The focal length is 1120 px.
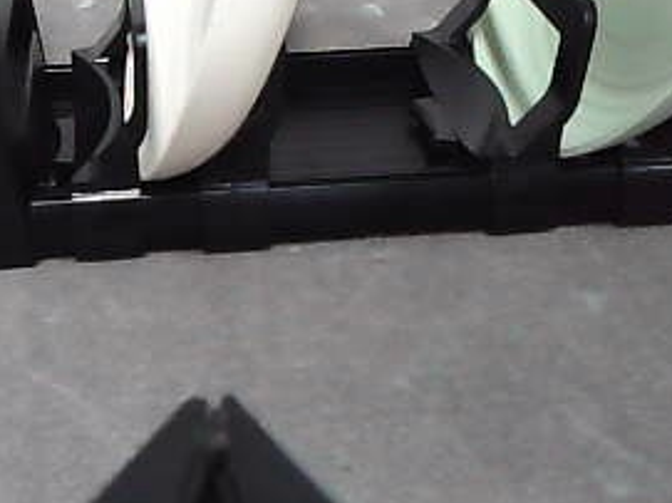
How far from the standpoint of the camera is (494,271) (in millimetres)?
370

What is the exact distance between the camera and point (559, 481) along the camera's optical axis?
0.971ft

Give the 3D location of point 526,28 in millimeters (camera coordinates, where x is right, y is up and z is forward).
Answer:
(75, 89, 457)

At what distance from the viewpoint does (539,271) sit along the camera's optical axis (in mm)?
371

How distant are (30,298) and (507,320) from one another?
0.146 meters

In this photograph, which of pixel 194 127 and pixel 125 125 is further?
pixel 125 125

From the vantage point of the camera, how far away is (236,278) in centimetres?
35.9

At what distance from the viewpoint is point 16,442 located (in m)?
0.293

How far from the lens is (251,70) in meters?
0.304

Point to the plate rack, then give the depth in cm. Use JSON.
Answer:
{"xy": [390, 169], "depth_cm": 41.6}

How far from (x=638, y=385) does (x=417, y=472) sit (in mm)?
74

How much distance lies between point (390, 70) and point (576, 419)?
0.634 ft

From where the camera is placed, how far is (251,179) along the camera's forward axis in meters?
0.366

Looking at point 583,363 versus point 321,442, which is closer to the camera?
point 321,442

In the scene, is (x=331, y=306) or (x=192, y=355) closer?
(x=192, y=355)

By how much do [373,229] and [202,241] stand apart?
5.8cm

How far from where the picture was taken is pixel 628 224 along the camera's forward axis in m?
0.395

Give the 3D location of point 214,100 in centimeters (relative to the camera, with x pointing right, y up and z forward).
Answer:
(-3.4, 4.2, 31.0)
